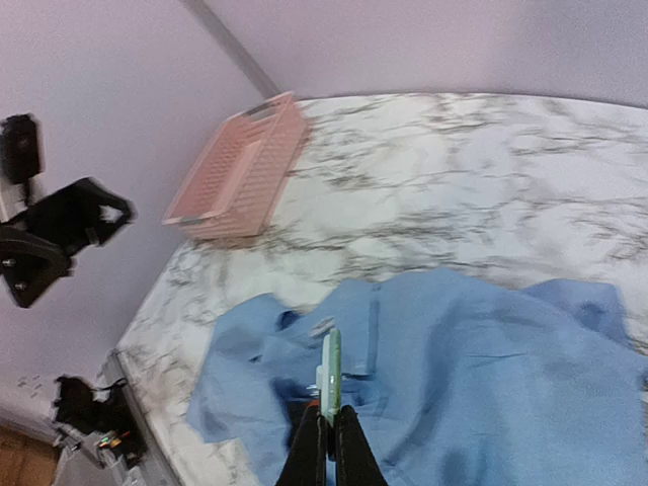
Seen from the camera, the surface at x=277, y=338 lies at a depth of 367 mm.
The range from the camera to the surface at x=67, y=147 is 515 mm.
Depth comparison of the surface at x=454, y=249 and the surface at x=177, y=301: the farther is the surface at x=177, y=301.
